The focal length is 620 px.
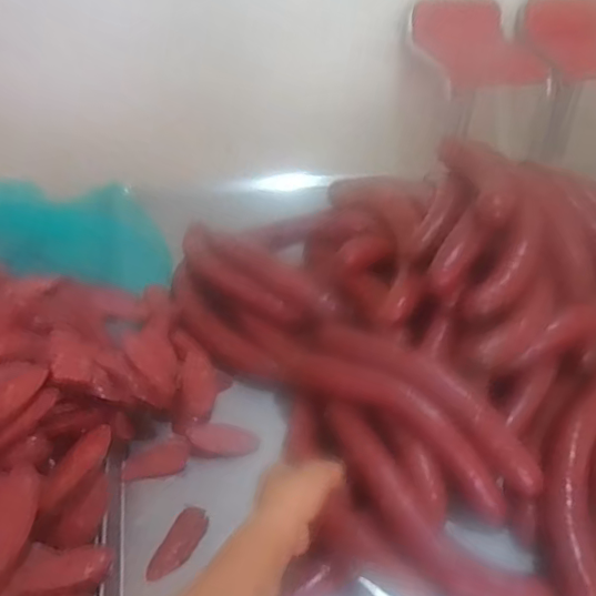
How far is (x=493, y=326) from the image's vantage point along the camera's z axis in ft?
2.112

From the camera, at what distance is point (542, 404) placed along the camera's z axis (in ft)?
2.134

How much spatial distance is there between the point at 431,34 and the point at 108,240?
1.673 meters

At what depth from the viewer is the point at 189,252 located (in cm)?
90.1

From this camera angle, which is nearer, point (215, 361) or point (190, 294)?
point (215, 361)

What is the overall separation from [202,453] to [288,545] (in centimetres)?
22.1

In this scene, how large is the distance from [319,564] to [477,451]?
18.1 cm

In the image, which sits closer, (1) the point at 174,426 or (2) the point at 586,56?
(1) the point at 174,426

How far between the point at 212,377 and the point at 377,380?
8.48 inches

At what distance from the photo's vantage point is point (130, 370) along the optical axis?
0.656 metres

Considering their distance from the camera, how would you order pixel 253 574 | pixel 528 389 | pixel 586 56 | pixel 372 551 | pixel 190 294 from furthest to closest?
pixel 586 56 > pixel 190 294 > pixel 528 389 > pixel 372 551 > pixel 253 574

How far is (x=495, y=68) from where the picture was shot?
2287mm

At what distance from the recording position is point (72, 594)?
499 millimetres

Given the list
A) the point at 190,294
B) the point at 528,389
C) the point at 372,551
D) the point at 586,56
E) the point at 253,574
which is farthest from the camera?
the point at 586,56

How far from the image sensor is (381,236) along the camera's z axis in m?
0.795

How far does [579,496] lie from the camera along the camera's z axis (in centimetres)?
53.5

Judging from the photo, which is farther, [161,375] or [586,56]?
[586,56]

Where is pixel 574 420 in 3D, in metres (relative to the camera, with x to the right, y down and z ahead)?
(0.283, 0.126, 0.614)

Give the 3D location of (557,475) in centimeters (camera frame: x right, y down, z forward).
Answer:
(24.3, 16.6, 55.3)

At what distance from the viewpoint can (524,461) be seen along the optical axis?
560 mm

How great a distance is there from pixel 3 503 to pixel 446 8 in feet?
7.150

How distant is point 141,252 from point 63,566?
2.027 feet

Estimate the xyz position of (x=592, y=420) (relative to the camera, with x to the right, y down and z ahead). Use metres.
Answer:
(0.302, 0.126, 0.613)
